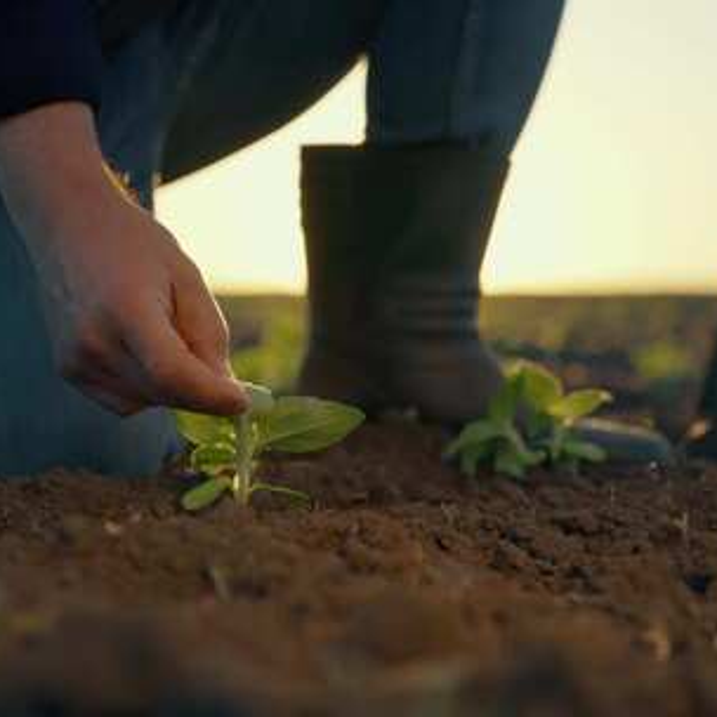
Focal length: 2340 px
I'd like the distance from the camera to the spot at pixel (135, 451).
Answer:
Around 1.63 meters.
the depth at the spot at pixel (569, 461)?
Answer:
Close to 1.72 meters.
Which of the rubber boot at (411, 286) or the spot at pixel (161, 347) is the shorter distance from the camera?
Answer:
Going with the spot at pixel (161, 347).
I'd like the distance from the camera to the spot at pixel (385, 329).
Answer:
Close to 1.85 meters.
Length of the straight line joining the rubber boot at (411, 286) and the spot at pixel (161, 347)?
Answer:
roughly 0.63 meters
